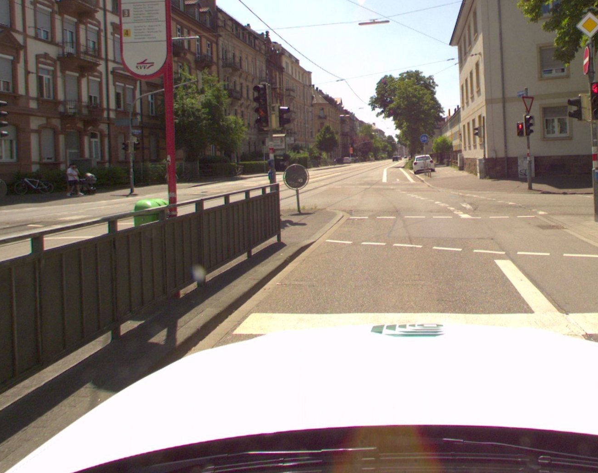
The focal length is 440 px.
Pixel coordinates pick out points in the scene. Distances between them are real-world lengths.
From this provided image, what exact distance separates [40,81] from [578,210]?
102 ft

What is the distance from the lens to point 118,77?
35972 millimetres

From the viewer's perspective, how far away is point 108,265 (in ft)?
13.0

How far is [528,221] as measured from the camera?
926cm

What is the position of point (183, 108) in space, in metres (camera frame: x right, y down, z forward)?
(-8.81, -10.12, 37.11)

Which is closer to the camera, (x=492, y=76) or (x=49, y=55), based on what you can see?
(x=492, y=76)

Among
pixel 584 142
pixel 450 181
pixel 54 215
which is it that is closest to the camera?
pixel 54 215

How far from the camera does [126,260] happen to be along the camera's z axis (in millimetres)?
4198

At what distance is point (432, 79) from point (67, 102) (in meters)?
43.8

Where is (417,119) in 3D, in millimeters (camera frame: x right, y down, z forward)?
(13597, -13049, 48443)

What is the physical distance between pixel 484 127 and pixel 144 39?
2022cm

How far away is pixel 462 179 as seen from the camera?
75.4 feet

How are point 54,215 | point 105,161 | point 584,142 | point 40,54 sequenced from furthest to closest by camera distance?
point 105,161 > point 40,54 > point 584,142 > point 54,215

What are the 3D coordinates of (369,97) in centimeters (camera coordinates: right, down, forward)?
(977, -1866, 5885)

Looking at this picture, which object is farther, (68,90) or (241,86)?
(241,86)

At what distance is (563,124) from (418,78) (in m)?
42.1

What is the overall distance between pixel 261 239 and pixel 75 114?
28342mm

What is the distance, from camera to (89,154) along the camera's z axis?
34.0 m

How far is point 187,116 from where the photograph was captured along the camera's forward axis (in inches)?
1454

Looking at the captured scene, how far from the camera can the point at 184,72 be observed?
3958cm

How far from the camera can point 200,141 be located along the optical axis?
37.8m

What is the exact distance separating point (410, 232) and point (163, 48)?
5621 mm

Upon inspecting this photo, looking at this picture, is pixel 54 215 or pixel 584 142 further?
pixel 584 142
